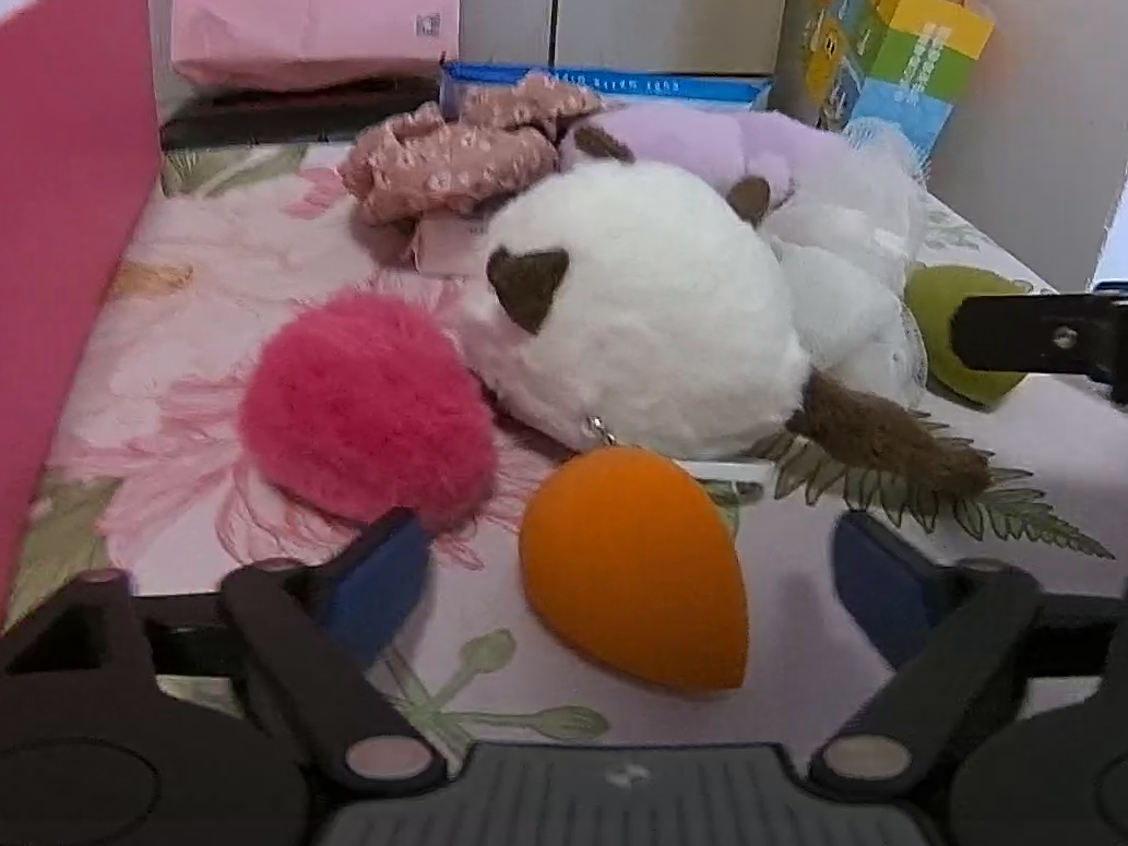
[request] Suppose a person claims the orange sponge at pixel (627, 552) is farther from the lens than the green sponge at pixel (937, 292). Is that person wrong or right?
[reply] Wrong
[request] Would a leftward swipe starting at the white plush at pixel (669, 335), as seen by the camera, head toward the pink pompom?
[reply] Yes
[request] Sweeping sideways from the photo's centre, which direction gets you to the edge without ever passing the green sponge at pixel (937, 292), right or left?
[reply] Left
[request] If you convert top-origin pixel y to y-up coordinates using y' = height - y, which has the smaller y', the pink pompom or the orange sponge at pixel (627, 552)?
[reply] The orange sponge
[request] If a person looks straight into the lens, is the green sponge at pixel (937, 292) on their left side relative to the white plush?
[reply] Yes
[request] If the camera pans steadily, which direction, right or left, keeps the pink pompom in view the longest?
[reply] Left
